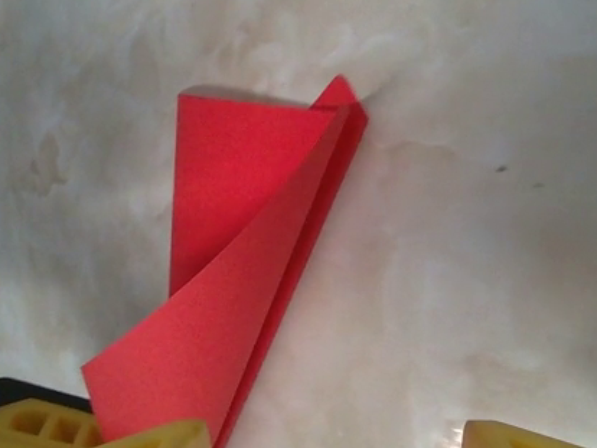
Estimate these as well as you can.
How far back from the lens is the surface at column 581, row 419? Somewhere near 10.4 centimeters.
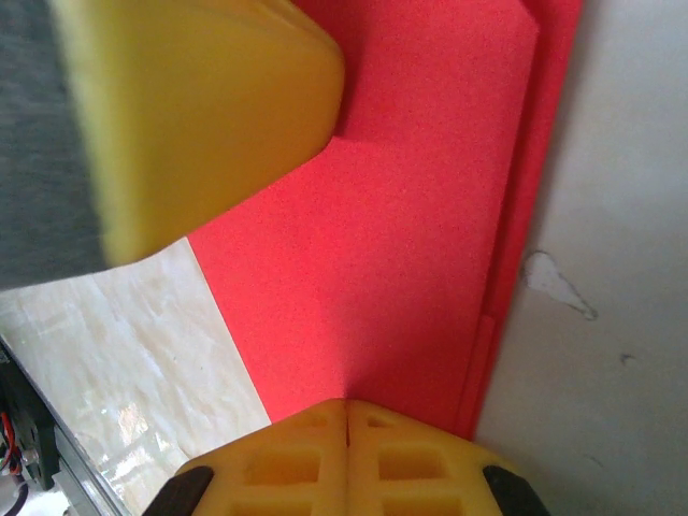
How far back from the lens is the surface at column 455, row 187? Somewhere near 6.4 centimeters.
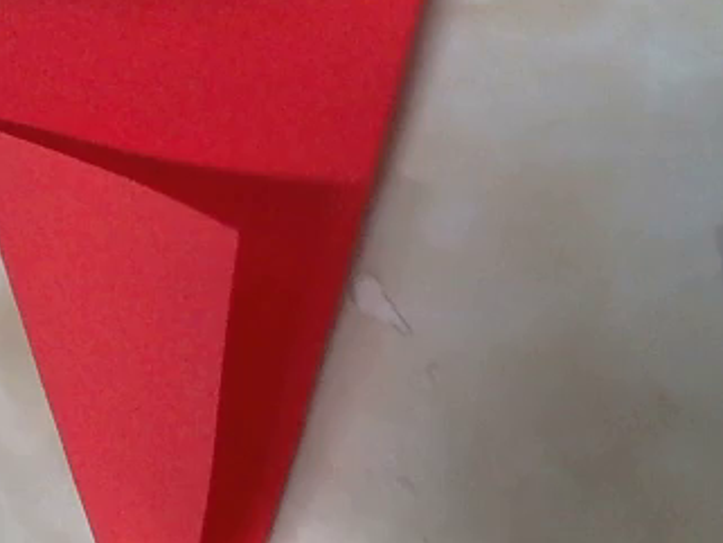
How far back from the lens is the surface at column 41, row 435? Somewhere near 16.6 centimeters.
